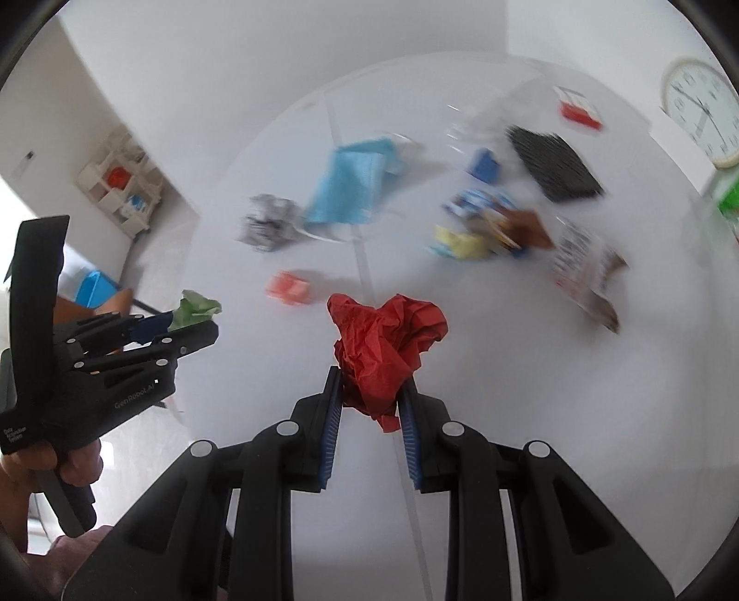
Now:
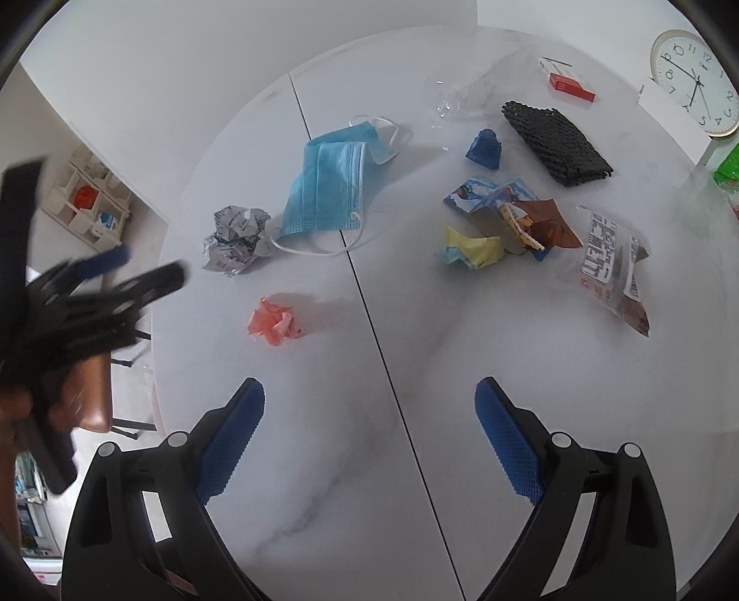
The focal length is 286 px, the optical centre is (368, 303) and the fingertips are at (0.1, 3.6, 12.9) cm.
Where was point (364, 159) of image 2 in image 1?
[380, 168]
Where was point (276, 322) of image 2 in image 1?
[291, 287]
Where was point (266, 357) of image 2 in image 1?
[279, 313]
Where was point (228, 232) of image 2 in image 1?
[261, 215]
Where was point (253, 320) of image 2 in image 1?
[271, 284]
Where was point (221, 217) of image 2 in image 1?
[255, 201]
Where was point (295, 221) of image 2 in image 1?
[318, 213]
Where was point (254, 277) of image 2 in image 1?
[278, 254]
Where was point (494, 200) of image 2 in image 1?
[483, 208]
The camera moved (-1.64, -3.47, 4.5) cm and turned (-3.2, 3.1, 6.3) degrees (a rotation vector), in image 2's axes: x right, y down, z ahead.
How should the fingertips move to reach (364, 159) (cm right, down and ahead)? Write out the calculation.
Match in image 1: (380, 168)
Lens distortion: small
With the camera's turn undone = (380, 168) rotated by (3.2, -3.1, -6.3) degrees = (348, 148)
Disparity in x = 348 - 364 = -16 px
Pixels from centre = 348 - 368 = -20 px
Depth = (focal length * move right - pixels from centre * move ahead) / disparity = (286 * (-1.64) - (-20) * 4.5) / (-16) = (-469.04 - (-90)) / (-16) = -379.04 / (-16) = 23.7 cm
Right of the camera ≈ -0.4 cm
Down from the camera ≈ -13.2 cm
From the fingertips = (right, down, depth) - fingertips = (-0.4, -13.2, 23.7) - (0.1, 3.6, 12.9) = (-0.5, -16.8, 10.8) cm
Between the fingers? no
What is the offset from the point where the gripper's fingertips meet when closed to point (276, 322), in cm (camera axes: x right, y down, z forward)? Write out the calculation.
Match in image 1: (291, 287)
Lens distortion: small
With the camera's turn undone = (291, 287) rotated by (3.2, -3.1, -6.3) degrees = (272, 280)
Disparity in y = 280 - 322 = -42 px
Pixels from centre = 280 - 303 = -23 px
Depth = (focal length * move down - pixels from centre * move ahead) / disparity = (286 * (-3.47) - (-23) * 4.5) / (-42) = (-992.42 - (-103.5)) / (-42) = -888.92 / (-42) = 21.2 cm
Right of the camera ≈ -7.1 cm
Down from the camera ≈ 1.4 cm
From the fingertips = (right, down, depth) - fingertips = (-7.1, 1.4, 21.2) - (0.1, 3.6, 12.9) = (-7.2, -2.2, 8.3) cm
Between the fingers? no
